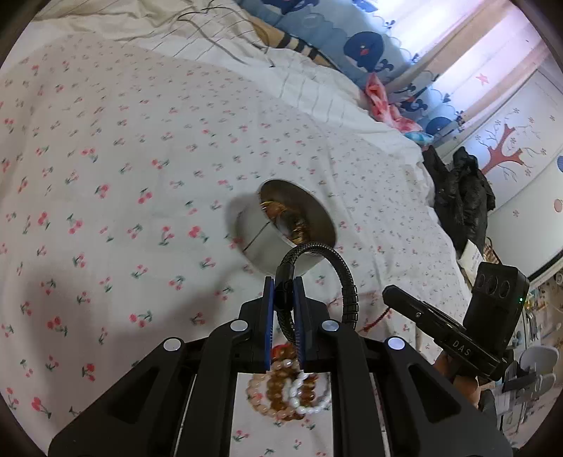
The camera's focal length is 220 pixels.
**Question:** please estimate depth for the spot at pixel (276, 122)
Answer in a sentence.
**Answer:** From the look of it, the spot at pixel (276, 122) is 379 mm from the camera.

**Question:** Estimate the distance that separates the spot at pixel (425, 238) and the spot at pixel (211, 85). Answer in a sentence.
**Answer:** The estimated distance from the spot at pixel (211, 85) to the spot at pixel (425, 238) is 655 mm.

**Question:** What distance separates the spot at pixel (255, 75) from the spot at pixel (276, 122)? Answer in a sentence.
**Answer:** The vector from the spot at pixel (255, 75) to the spot at pixel (276, 122) has a length of 192 mm.

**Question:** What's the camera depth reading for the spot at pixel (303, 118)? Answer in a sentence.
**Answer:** The z-distance from the camera to the spot at pixel (303, 118) is 460 mm.

